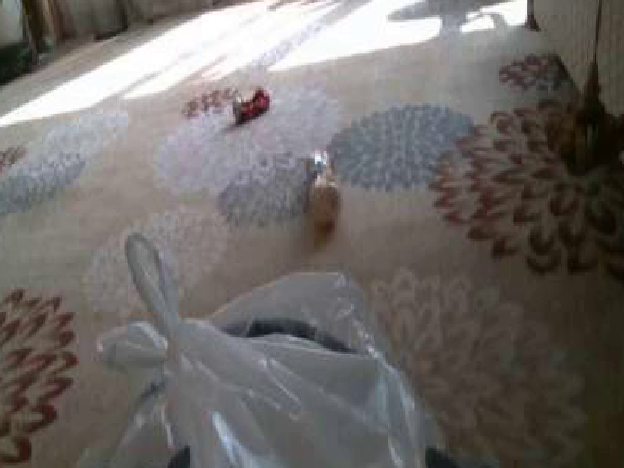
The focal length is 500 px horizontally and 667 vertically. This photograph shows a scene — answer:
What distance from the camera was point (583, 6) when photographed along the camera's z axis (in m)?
1.02

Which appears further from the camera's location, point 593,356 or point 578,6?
point 578,6

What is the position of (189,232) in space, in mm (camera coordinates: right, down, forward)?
(-277, -1, 1126)

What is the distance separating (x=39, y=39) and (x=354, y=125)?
2674 mm

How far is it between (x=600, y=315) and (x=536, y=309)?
8.0 centimetres

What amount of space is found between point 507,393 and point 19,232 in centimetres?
123.1

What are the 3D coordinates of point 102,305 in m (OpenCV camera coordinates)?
(-0.418, 0.107, 0.976)

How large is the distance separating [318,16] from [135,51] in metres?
0.98

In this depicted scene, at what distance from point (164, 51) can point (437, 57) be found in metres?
1.42

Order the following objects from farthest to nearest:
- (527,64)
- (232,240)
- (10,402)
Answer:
(527,64) > (232,240) > (10,402)

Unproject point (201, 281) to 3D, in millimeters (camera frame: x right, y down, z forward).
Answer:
(-216, 72, 971)

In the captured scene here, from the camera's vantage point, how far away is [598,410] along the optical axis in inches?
23.99

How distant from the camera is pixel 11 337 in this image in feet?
3.12

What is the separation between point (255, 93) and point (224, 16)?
133.1 centimetres

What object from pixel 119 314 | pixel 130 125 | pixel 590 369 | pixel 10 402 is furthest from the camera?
pixel 130 125

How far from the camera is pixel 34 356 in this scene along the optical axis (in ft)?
2.93

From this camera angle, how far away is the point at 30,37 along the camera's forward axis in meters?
2.89

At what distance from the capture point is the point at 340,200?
1038mm

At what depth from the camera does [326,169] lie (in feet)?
3.57

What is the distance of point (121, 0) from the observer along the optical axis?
3.13 meters

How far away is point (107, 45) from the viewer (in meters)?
2.89

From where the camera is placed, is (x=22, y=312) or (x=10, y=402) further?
(x=22, y=312)

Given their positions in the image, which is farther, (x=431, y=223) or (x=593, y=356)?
(x=431, y=223)
